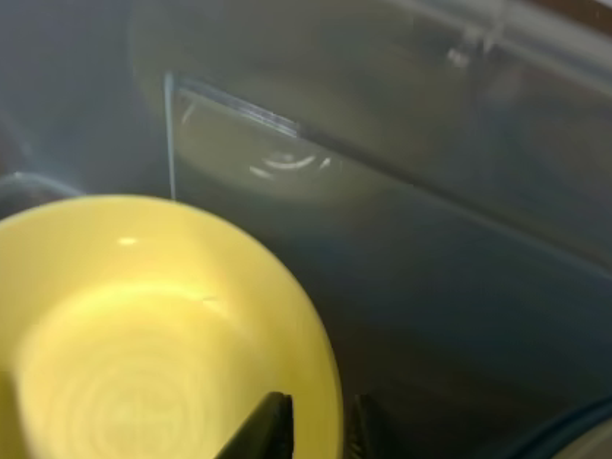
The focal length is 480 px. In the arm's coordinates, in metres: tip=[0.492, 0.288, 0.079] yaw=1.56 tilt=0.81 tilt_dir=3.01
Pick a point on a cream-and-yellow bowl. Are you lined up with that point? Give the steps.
Cream-and-yellow bowl: at (75, 355)
Going straight down, the gripper lands at: (288, 436)
Error right in the image ≈ -0.058 m
Error up in the image ≈ 0.018 m
Image right, in the arm's axes = (cos(yaw), sin(yaw)) = (cos(1.56), sin(1.56)) = (0.011, 1.000)
Image up, in the arm's axes = (-sin(yaw), cos(yaw)) = (-1.000, 0.011)
Move = error right × image right + error up × image up = -0.058 × (0.011, 1.000) + 0.018 × (-1.000, 0.011) = (-0.019, -0.058) m
New position = tip + move = (0.492, 0.288) + (-0.019, -0.058) = (0.473, 0.230) m
Length of the move = √((-0.019)² + (-0.058)²) = 0.061 m
Lined up (within 0.02 m)? 0.061 ≥ 0.02, so no
